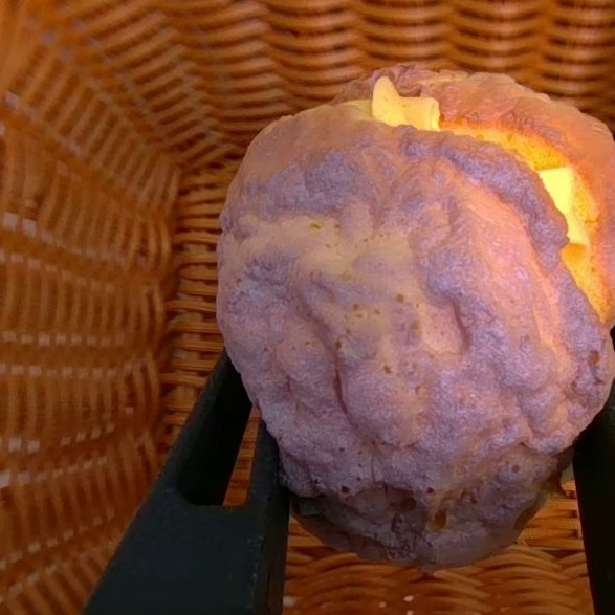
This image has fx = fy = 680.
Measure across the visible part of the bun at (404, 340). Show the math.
Physical span ≈ 7.7 cm
Edge pixels: (346, 550), (479, 74)
Span in pixels = √((479 - 346)² + (550 - 74)²) = 494 px
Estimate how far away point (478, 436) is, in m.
0.088
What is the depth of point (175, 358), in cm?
20.7
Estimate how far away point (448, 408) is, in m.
0.085
